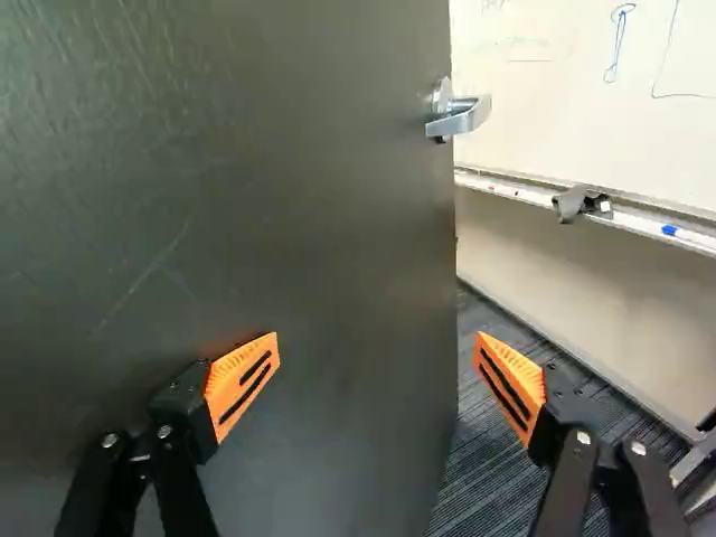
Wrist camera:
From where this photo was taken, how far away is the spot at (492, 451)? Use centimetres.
Roughly 89.6 cm from the viewpoint.

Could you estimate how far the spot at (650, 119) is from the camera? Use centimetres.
Maybe 56.2 cm.

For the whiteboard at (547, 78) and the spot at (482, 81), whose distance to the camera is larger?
That's the spot at (482, 81).

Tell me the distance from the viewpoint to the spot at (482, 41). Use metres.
Maybe 0.850 m.

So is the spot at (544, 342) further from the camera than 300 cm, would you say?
No

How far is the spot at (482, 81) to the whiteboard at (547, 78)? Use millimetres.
About 248 mm apart.

